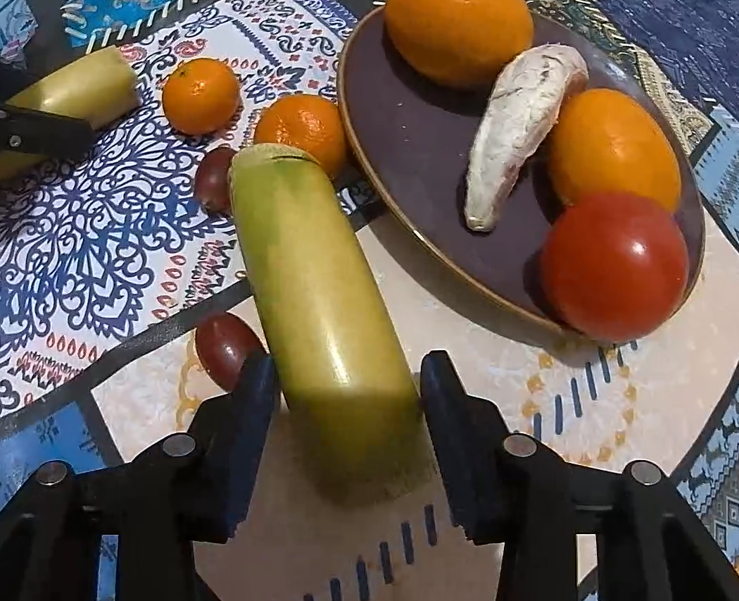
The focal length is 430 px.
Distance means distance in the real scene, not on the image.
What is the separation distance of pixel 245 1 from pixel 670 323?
27.3 centimetres

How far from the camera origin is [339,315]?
113mm

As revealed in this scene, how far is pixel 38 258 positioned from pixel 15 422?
6.4cm

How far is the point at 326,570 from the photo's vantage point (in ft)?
0.39

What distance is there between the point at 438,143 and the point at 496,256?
54mm

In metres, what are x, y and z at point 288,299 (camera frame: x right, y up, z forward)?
(-0.022, 0.000, 0.115)

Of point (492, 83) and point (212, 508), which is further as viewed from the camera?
point (492, 83)

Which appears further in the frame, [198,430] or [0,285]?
[0,285]

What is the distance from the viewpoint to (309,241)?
11.9 cm

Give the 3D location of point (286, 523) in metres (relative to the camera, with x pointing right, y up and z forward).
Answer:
(-0.025, -0.070, 0.121)

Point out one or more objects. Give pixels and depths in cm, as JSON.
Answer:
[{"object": "pomelo wedge", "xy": [517, 123], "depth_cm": 13.0}, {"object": "tomato", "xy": [616, 264], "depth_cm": 10.9}, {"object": "dark oval plate", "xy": [412, 158], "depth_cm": 15.6}]

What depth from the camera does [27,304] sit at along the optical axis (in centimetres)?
12.5

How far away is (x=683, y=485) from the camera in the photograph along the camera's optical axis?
141 mm

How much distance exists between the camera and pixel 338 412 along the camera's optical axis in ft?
0.34

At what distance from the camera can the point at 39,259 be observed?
13.2cm

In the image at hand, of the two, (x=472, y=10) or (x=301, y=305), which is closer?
(x=301, y=305)

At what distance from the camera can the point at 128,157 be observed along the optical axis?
0.509 feet

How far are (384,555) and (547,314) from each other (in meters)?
0.09
